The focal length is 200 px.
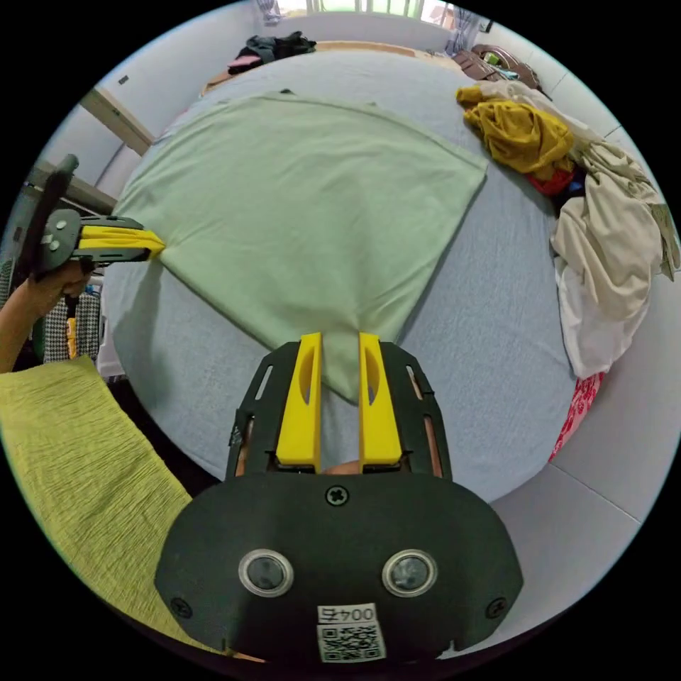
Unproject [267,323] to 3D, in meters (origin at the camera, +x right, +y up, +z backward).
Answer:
(-0.075, 0.025, -0.194)

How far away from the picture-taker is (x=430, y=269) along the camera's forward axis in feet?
0.583

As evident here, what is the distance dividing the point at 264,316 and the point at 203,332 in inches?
3.64

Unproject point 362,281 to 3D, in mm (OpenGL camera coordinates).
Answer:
(21, 64, -186)

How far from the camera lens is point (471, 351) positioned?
20.5 centimetres

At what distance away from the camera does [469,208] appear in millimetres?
198

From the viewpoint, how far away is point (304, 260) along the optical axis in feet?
0.636

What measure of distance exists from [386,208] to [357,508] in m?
0.251

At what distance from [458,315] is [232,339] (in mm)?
264

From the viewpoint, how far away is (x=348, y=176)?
0.622ft

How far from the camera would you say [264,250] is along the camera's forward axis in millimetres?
197

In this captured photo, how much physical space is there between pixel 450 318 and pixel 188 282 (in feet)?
1.059

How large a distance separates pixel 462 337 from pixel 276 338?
0.207 m

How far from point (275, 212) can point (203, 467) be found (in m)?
0.360

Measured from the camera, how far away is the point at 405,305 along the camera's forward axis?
0.176m

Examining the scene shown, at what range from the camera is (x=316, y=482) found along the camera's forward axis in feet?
0.160

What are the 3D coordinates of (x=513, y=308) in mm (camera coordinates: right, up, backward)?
(230, 51, -202)

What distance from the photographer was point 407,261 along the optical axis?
0.594 ft
